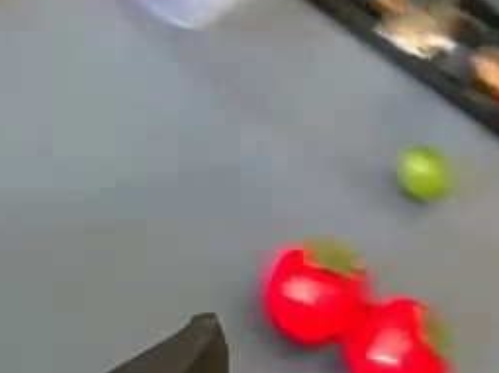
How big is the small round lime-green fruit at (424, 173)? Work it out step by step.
Real size ≈ 4.9 cm
Edge pixels: (424, 147), (424, 202)
Size in the image = 202 - 147 = 55 px
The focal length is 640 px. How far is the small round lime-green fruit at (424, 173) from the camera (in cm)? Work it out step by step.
Distance from the camera = focal length · real size / size in the image = 640 · 4.9 / 55 = 57.0 cm
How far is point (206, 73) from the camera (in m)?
0.545
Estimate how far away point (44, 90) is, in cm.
44.4
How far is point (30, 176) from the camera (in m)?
0.396
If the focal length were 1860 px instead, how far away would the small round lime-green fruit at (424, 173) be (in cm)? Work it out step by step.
Distance from the camera = focal length · real size / size in the image = 1860 · 4.9 / 55 = 165.7 cm
